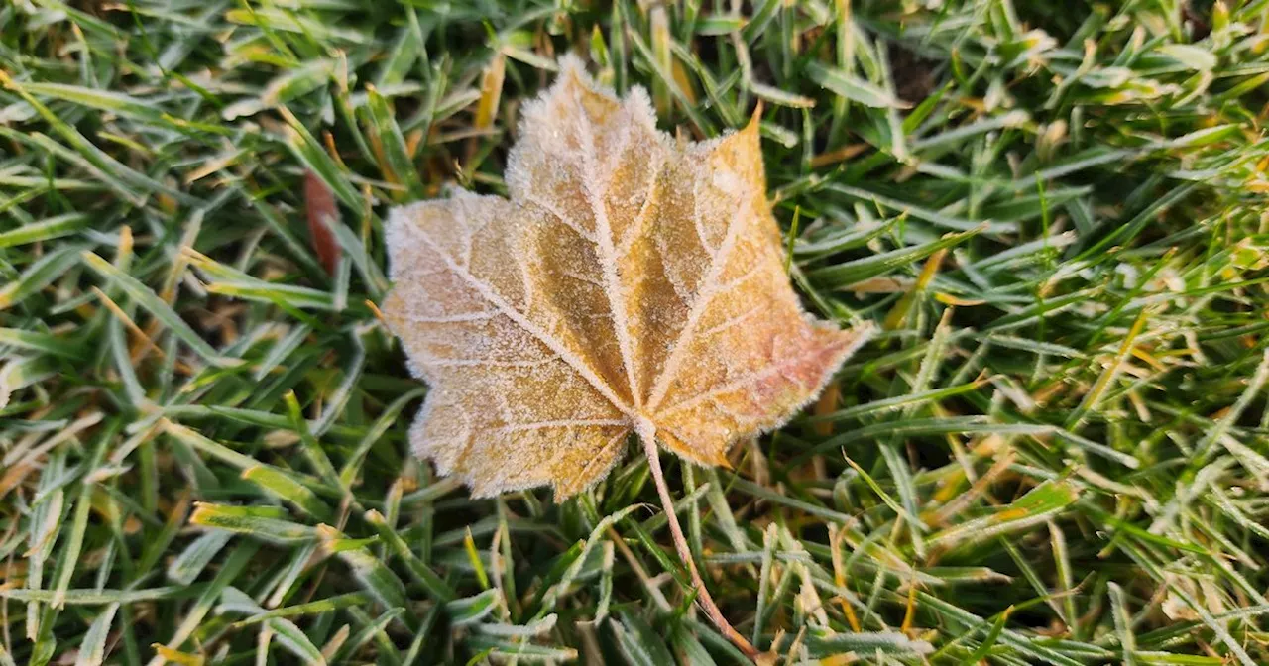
### Quick one: depth of the leaf stem? Report lengths in millimeters.
173 mm

### Judging from the image, how far is the leaf stem located at (684, 546) from pixel (282, 22)? Report lengths in millimeters.
128 mm

### Estimate the camera's range to the small red leaf fragment. Report lengths in millimeters.
205 mm

### What's the length of the vector from the small red leaf fragment located at (321, 220) to pixel (230, 320)? Report lengths in millimeters.
27 mm

### I'd like the distance from the camera to pixel (470, 510). Report lengths in millimeters.
197 mm

